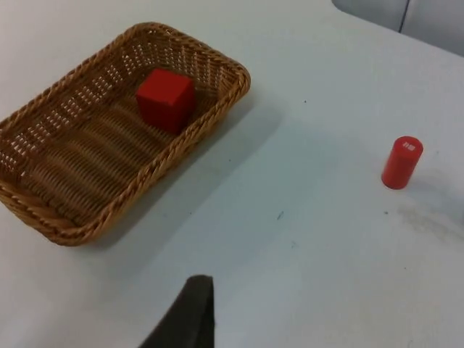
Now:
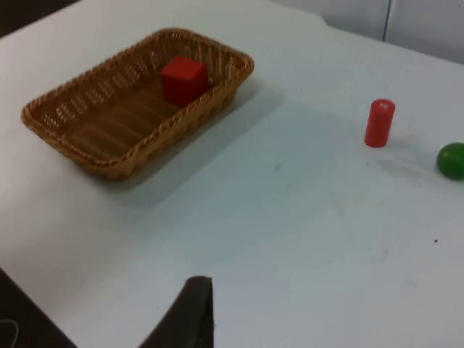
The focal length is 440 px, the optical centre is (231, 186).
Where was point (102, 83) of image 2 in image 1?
[66, 101]
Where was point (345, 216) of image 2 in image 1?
[362, 289]
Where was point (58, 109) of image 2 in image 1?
[14, 143]
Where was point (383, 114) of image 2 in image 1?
[408, 156]
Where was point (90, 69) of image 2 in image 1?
[50, 88]
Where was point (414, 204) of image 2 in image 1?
[442, 272]
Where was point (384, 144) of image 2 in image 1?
[405, 186]
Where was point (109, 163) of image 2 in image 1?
[78, 233]
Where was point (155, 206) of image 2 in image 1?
[137, 274]
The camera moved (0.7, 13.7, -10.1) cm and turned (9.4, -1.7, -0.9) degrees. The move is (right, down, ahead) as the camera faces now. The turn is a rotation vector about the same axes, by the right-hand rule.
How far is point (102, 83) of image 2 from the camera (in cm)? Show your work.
In image 1: (66, 101)
Lens distortion: small
With the camera's turn undone = (66, 101) rotated by (-9.4, 1.7, 0.9) degrees = (84, 172)
Shift in y = 172 - 83 = 89 px
Pixels from centre = 172 - 186 = -14 px
Depth = (focal length * move down - pixels from centre * move ahead) / shift = (440 * 13.7 - (-14) * (-10.1)) / 89 = (6028 - 141.4) / 89 = 5886.6 / 89 = 66.1 cm
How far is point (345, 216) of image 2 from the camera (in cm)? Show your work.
In image 1: (362, 289)
Lens distortion: small
With the camera's turn undone = (362, 289) rotated by (-9.4, 1.7, 0.9) degrees = (382, 373)
Shift in y = 373 - 216 = 157 px
Pixels from centre = 373 - 186 = 187 px
Depth = (focal length * move down - pixels from centre * move ahead) / shift = (440 * 13.7 - 187 * (-10.1)) / 157 = (6028 - (-1888.7)) / 157 = 7916.7 / 157 = 50.4 cm
